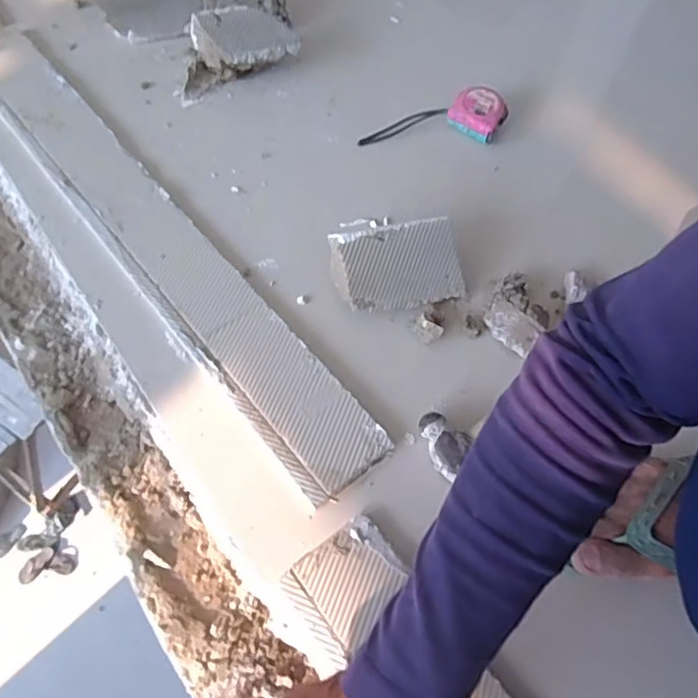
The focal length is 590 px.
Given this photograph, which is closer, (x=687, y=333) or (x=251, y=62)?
(x=687, y=333)

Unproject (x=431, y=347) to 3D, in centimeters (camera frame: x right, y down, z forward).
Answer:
(8.6, -0.1, 61.0)

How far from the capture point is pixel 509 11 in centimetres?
114.8

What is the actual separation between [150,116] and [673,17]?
34.63 inches

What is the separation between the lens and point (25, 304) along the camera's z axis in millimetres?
690

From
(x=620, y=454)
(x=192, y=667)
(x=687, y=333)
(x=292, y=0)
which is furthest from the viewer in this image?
(x=292, y=0)

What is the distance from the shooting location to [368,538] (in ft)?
1.63

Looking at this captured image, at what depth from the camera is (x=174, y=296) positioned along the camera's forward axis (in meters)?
0.61

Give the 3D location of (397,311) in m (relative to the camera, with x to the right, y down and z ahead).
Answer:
(0.051, -0.039, 0.614)

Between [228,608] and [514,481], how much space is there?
34.5 centimetres

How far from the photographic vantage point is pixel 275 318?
603mm

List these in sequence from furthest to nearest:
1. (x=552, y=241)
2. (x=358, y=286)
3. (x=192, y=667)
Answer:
(x=552, y=241)
(x=358, y=286)
(x=192, y=667)

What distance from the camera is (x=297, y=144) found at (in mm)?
730

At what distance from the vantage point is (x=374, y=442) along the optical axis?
21.26 inches

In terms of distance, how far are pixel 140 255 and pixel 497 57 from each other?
0.86 meters

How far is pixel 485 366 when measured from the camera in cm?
60.2

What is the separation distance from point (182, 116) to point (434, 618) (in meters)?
0.68

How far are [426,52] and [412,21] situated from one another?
6.3 cm

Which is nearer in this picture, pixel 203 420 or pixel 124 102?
pixel 203 420

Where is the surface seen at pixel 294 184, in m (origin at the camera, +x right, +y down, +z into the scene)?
(-0.066, -0.200, 0.710)

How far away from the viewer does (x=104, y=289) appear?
2.034ft

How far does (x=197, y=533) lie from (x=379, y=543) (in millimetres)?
188

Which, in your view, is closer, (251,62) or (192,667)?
(192,667)
